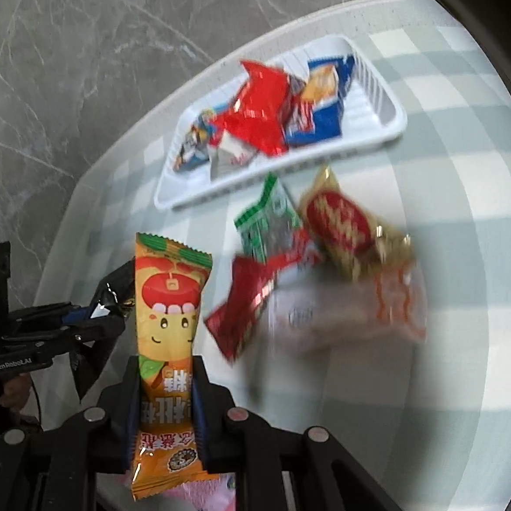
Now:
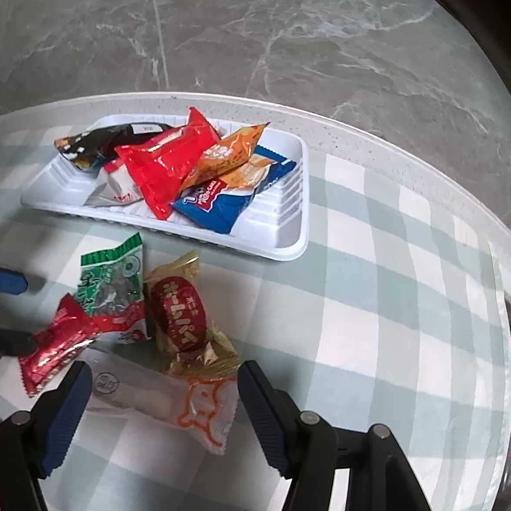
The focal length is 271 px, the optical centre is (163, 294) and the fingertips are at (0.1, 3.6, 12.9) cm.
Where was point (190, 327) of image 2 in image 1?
[353, 230]
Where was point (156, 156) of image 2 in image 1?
[243, 111]
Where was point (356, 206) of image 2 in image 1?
[422, 65]
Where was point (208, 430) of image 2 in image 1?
[409, 321]
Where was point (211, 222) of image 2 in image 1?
[322, 137]
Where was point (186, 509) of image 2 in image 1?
[405, 430]
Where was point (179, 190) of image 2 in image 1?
[281, 126]
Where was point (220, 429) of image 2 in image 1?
[419, 314]
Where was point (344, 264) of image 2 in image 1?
[446, 119]
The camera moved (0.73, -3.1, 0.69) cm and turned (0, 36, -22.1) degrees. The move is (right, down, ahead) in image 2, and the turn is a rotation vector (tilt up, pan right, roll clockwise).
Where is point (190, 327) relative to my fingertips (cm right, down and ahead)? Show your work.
Match in image 1: (353, 230)
Lens distortion: large, but it mostly cancels out here
Corrected for the turn = (353, 230) rotated by (0, -36, 22.1) degrees = (169, 275)
Parallax in y = 275 − 327 = -52 px
Pixels from centre = 275 − 294 = -19 px
Depth = (focal length × move down − pixels from centre × move ahead) ÷ parallax = (271 × (-3.1) − (-19) × 0.69) ÷ (-52) = (-840.1 − (-13.11)) ÷ (-52) = -826.99 ÷ (-52) = 15.9 cm
Right of the camera = (x − centre x) × depth ÷ focal length = (190 − 163) × 15.9 ÷ 271 = 1.6 cm
Down from the camera = (y − centre y) × depth ÷ focal length = (327 − 294) × 15.9 ÷ 271 = 1.9 cm
From the fingertips = (right, down, depth) − fingertips = (1.6, 1.9, 15.9) − (0.1, 3.6, 12.9) = (1.5, -1.7, 3.0) cm
Is that point where the fingertips would close? no
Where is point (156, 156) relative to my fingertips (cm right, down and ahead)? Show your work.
Match in image 1: (243, 111)
Lens distortion: too large to triangulate
Depth by eye ≈ 20.3 cm
Right of the camera ≈ -0.6 cm
Down from the camera ≈ -11.4 cm
From the fingertips = (right, down, depth) − fingertips = (-0.6, -11.4, 20.3) − (0.1, 3.6, 12.9) = (-0.7, -15.0, 7.4) cm
Is that point where the fingertips would close? no
